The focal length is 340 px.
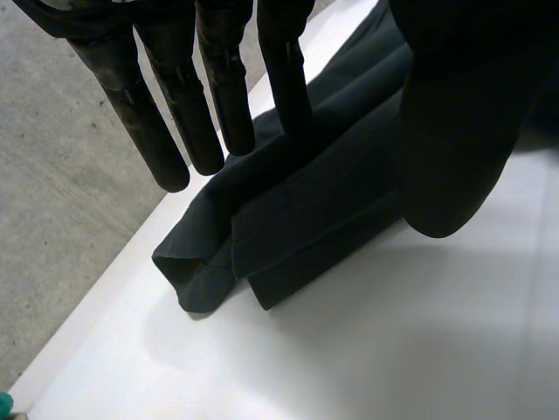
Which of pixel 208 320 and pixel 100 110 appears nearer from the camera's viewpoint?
pixel 208 320

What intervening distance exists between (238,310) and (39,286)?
0.420m

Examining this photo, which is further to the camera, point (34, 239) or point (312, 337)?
point (34, 239)

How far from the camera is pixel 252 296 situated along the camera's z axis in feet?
0.627

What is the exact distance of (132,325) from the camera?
0.281 metres

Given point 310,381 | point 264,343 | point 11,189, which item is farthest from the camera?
point 11,189

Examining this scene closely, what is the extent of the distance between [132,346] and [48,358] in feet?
0.789

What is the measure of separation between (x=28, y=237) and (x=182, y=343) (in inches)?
15.34

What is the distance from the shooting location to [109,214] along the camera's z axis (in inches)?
21.00

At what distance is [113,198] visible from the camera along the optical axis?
53.9cm

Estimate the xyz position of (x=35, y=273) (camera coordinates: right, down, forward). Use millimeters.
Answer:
(-337, 83, 467)

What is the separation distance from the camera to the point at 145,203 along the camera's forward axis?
56.8cm

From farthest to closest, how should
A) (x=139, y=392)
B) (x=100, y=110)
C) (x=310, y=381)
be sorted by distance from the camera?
(x=100, y=110) > (x=139, y=392) > (x=310, y=381)

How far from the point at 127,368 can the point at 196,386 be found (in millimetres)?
93

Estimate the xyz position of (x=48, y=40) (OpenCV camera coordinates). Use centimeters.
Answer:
(-34.3, -25.4, 50.2)

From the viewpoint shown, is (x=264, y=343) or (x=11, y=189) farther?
(x=11, y=189)

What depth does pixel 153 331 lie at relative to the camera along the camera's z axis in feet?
0.803

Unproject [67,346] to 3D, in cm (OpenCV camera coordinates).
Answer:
(-23.7, 15.0, 37.9)

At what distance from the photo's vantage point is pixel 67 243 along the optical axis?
494mm

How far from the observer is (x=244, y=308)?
0.188 m

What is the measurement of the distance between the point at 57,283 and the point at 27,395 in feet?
0.531

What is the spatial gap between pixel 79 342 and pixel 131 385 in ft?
0.626

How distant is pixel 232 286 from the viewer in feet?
0.688
